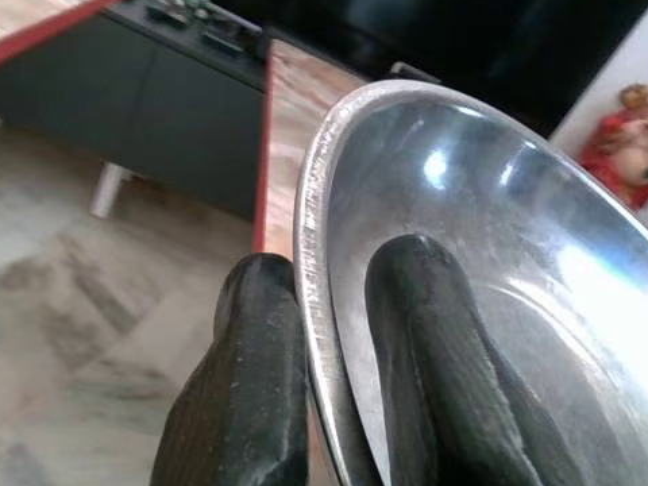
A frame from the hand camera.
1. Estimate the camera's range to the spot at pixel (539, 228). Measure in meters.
0.206
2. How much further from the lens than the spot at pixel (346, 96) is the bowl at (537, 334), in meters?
0.049
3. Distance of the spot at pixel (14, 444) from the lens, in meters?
0.873
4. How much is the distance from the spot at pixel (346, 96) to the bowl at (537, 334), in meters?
0.107
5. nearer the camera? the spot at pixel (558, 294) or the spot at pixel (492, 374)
spot at pixel (492, 374)
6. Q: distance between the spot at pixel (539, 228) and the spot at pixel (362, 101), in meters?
0.101
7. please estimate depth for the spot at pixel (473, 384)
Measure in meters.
0.063
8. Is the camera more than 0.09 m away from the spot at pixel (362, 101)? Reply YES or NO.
YES
